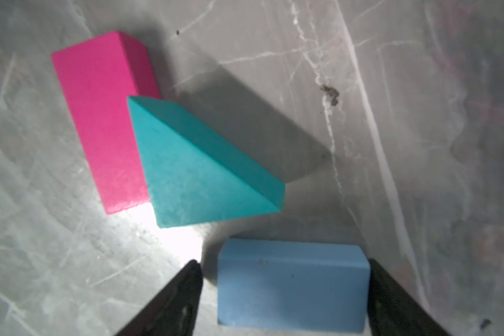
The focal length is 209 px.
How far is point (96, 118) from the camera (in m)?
0.076
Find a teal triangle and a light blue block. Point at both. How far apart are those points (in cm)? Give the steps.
Teal triangle: pixel (200, 171), depth ≈ 6.5 cm
Light blue block: pixel (290, 287), depth ≈ 8.0 cm
Gap in the image plane ≈ 5.2 cm
Depth gap = 8.0 - 6.5 = 1.5 cm
Straight-line distance = √(gap in the image plane² + depth gap²) = √(5.2² + 1.5²) = 5.4 cm
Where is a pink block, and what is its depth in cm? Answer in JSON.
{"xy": [102, 121], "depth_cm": 7.6}
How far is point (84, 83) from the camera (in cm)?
7.5
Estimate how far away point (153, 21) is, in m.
0.088
